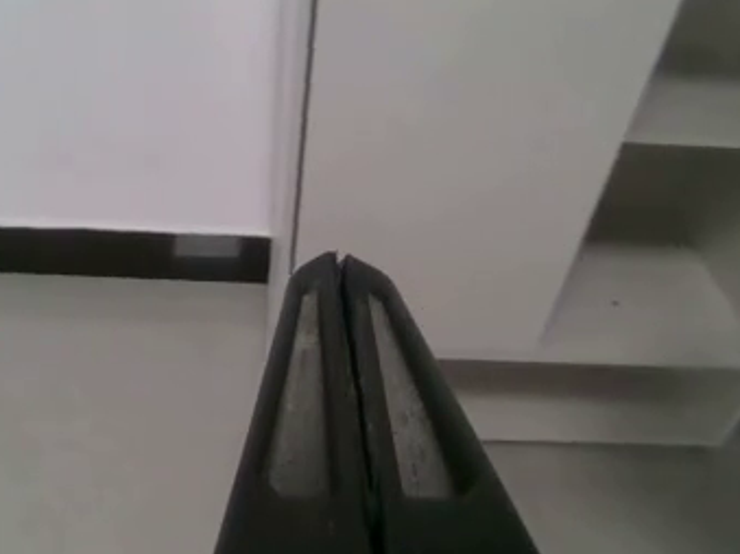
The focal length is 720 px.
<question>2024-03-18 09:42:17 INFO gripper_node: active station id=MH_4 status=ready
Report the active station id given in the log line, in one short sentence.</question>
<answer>The active station id is MH_4.</answer>
<question>What's the distance from my viewpoint to the cabinet at (503, 105), in inches?</question>
<answer>approx. 19.4 inches</answer>
<question>How far does the surface at (398, 262) lie from the point of view of this shot, in inches?</question>
<answer>approx. 22.1 inches</answer>
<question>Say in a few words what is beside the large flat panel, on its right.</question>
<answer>open shelves</answer>
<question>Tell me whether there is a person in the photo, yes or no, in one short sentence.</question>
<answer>No, there is no person in the photo.</answer>
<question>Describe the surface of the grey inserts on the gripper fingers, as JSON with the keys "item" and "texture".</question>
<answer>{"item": "grey inserts on the gripper fingers", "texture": "mottled with light specks"}</answer>
<question>Who is nearer to the camera, the surface at (487, 38) or the surface at (673, 46)?</question>
<answer>the surface at (487, 38)</answer>
